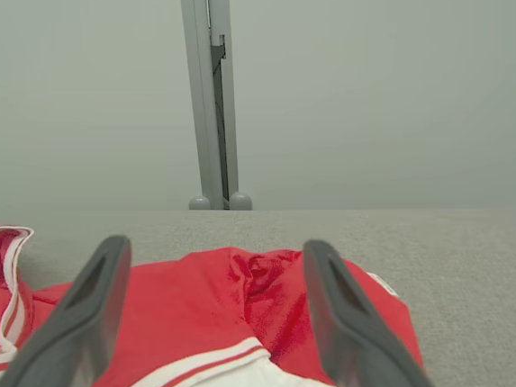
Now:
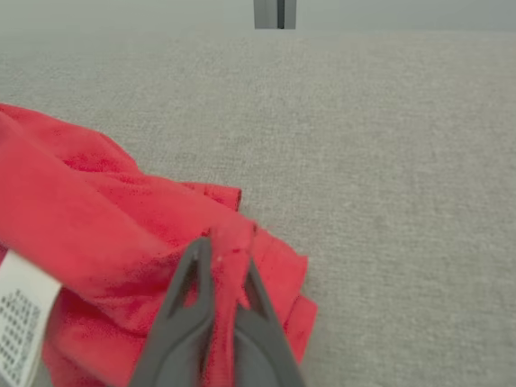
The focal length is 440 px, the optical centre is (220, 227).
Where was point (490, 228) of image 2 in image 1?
out of view
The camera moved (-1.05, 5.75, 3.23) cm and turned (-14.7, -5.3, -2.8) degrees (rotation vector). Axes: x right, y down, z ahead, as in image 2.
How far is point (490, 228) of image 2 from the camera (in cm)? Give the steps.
Match in image 1: out of view, so can't triangulate
Estimated depth ≈ 19.4 cm
